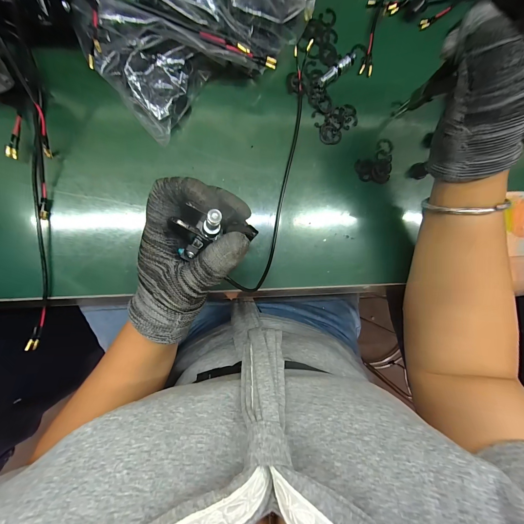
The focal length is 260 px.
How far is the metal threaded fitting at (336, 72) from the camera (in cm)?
28.4
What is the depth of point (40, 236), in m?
0.248
